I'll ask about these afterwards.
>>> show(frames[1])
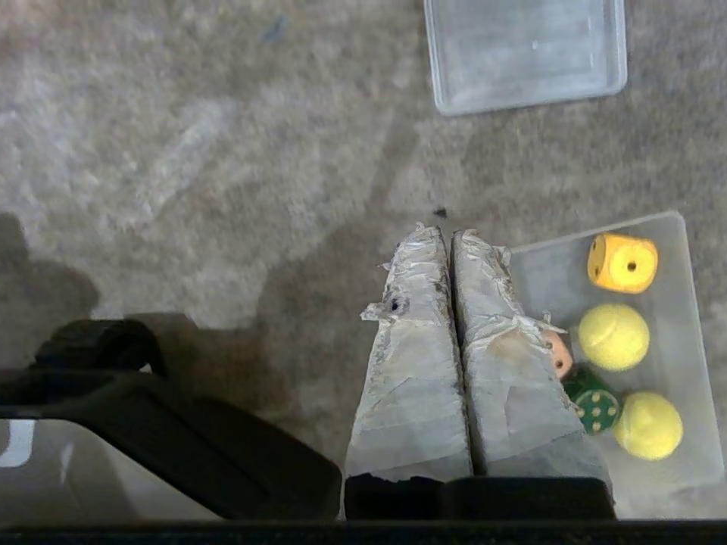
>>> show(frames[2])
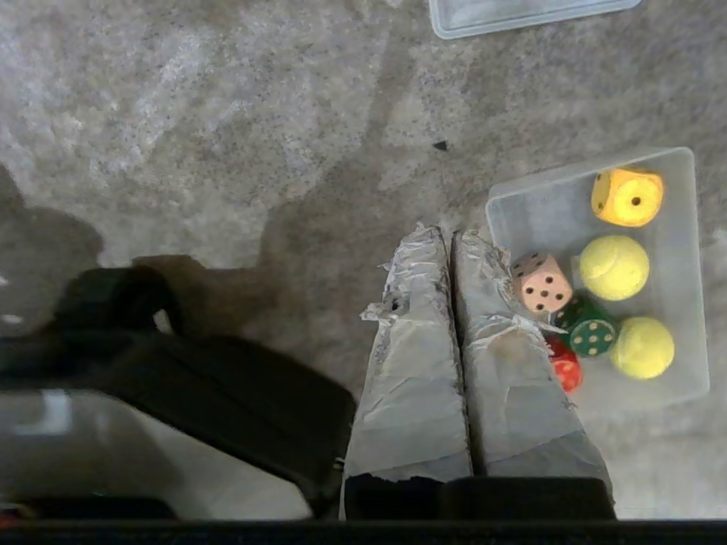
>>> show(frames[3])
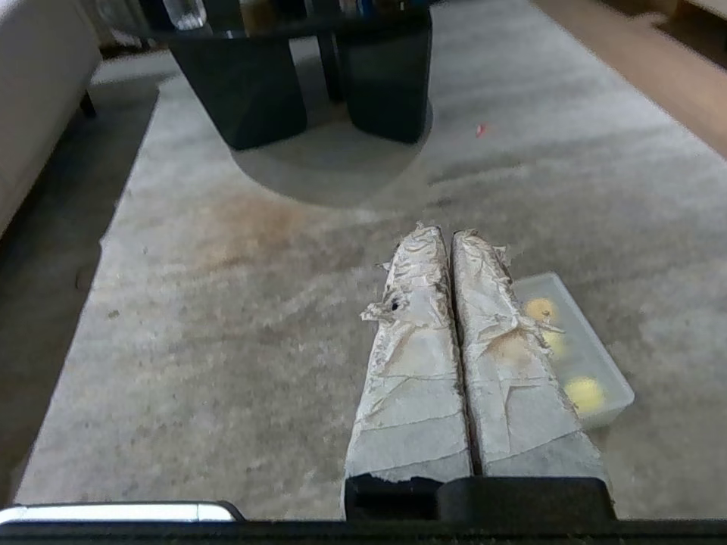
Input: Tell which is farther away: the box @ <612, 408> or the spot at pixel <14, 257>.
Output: spot at pixel <14, 257>
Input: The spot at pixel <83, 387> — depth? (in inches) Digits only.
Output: 36.9
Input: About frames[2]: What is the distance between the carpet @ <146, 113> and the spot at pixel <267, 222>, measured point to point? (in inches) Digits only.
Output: 6.3
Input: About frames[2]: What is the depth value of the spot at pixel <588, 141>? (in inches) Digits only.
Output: 18.1
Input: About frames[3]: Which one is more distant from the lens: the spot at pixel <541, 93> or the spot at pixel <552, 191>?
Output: spot at pixel <541, 93>
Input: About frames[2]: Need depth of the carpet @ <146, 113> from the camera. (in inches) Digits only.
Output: 20.1
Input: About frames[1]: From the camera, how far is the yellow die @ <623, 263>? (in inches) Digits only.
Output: 17.0
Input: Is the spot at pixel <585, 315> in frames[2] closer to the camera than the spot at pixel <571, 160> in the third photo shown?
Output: Yes
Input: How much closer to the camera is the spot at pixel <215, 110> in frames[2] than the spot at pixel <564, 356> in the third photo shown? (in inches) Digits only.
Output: 10.0
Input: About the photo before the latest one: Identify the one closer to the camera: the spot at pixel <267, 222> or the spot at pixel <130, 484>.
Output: spot at pixel <130, 484>
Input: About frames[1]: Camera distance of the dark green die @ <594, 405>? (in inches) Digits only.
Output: 18.1
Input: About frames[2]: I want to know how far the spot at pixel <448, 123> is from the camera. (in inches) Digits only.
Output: 18.6
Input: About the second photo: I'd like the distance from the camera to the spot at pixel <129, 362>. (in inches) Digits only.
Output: 14.5
